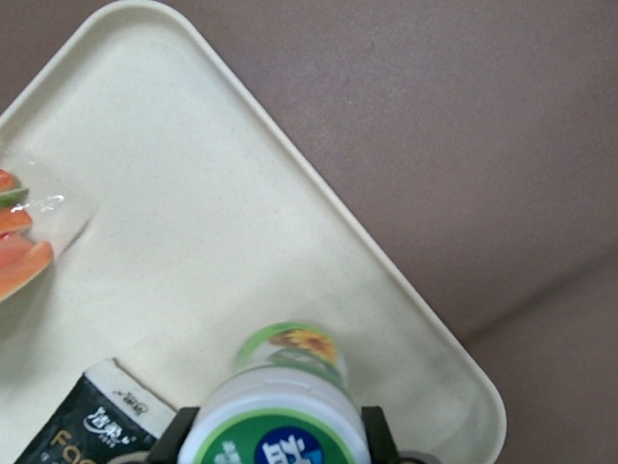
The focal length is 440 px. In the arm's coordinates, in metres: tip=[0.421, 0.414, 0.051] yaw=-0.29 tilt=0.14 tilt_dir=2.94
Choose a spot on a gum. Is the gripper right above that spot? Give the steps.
Gum: at (273, 457)
Going straight down, the gripper lands at: (283, 423)
Error right in the picture ≈ 0.005 m (measured parallel to the ground, though from here the point appears left of the landing spot)
Error up in the picture ≈ 0.010 m (measured parallel to the ground, though from here the point appears below the landing spot)
Picture right, in the arm's axes = (cos(yaw), sin(yaw)) = (cos(-0.29), sin(-0.29)) = (0.958, -0.286)
Picture up, in the arm's axes = (-sin(yaw), cos(yaw)) = (0.286, 0.958)
Move = error right · picture right + error up · picture up = 0.005 · (0.958, -0.286) + 0.010 · (0.286, 0.958) = (0.008, 0.008) m
Goal = tip + move = (0.421, 0.414) + (0.008, 0.008) = (0.429, 0.422) m
Length of the move = √(0.008² + 0.008²) = 0.011 m
Lined up (within 0.02 m)? 0.011 < 0.02, so yes
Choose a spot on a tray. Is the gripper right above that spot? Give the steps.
Tray: at (227, 261)
Going straight down, the gripper lands at: (283, 423)
Error right in the picture ≈ -0.036 m
Error up in the picture ≈ 0.052 m
Picture right, in the arm's axes = (cos(yaw), sin(yaw)) = (cos(-0.29), sin(-0.29)) = (0.958, -0.286)
Picture up, in the arm's axes = (-sin(yaw), cos(yaw)) = (0.286, 0.958)
Move = error right · picture right + error up · picture up = -0.036 · (0.958, -0.286) + 0.052 · (0.286, 0.958) = (-0.020, 0.060) m
Goal = tip + move = (0.421, 0.414) + (-0.020, 0.060) = (0.401, 0.474) m
Length of the move = √((-0.020)² + 0.060²) = 0.063 m
Lined up (within 0.02 m)? 0.063 ≥ 0.02, so no
